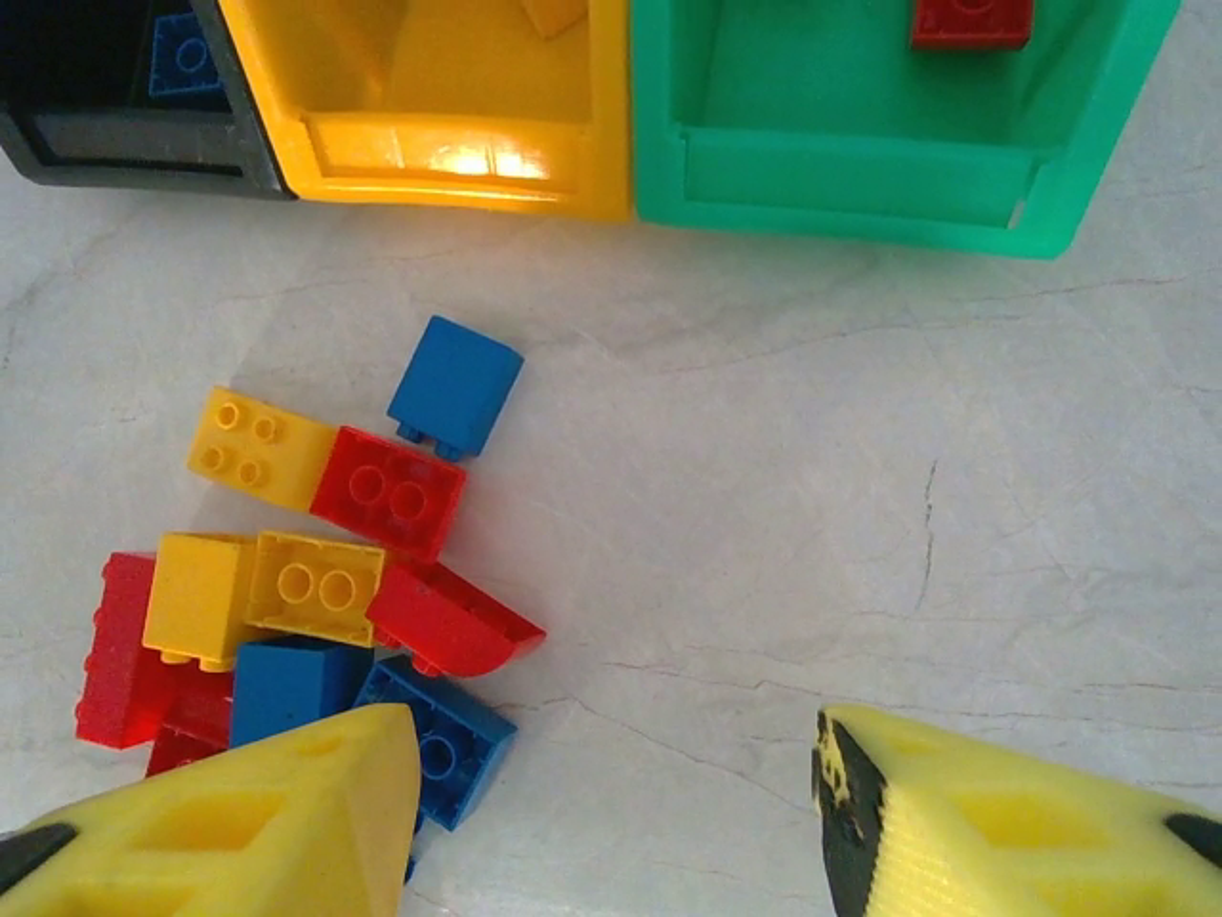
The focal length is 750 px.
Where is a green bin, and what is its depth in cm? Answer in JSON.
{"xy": [858, 191], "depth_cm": 20.6}
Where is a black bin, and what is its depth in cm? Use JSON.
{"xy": [136, 142], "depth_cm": 26.4}
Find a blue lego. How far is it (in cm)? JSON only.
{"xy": [182, 54], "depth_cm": 28.3}
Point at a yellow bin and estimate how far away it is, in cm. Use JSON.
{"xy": [459, 163], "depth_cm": 23.3}
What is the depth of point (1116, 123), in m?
0.177
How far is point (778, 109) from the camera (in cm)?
24.8
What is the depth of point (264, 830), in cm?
6.4
